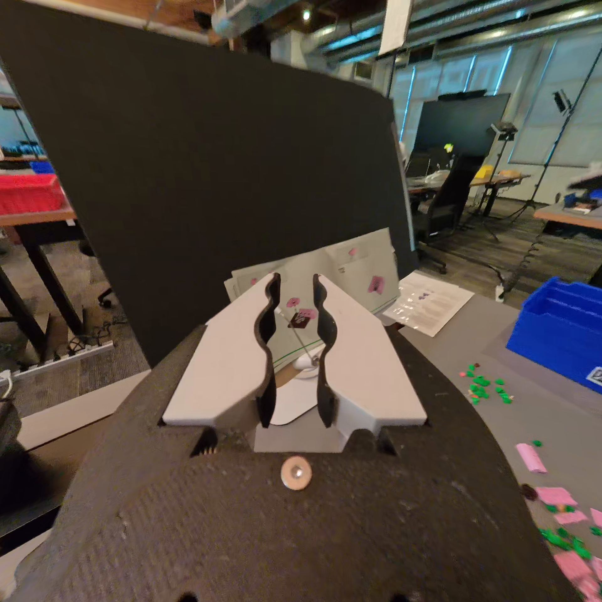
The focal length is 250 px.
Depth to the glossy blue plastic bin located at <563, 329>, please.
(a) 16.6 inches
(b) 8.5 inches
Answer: a
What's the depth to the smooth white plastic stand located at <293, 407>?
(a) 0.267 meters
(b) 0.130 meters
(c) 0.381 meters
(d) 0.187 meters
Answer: c
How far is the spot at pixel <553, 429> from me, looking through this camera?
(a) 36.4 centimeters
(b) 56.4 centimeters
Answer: a
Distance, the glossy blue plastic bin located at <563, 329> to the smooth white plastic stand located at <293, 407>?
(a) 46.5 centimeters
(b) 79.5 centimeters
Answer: a
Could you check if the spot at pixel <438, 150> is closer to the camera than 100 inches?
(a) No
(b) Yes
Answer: a
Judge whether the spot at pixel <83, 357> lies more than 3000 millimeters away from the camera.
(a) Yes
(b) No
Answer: b
